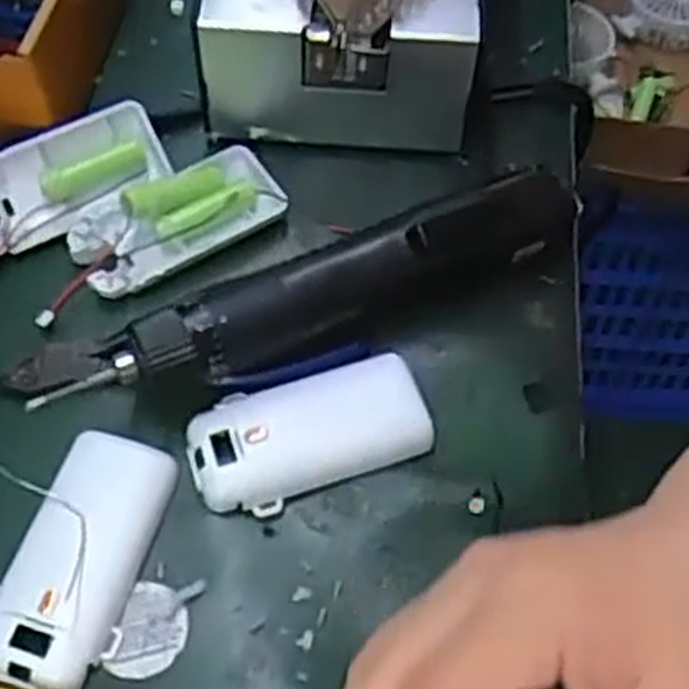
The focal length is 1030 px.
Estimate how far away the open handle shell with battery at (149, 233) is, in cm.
45.2
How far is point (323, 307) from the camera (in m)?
0.405
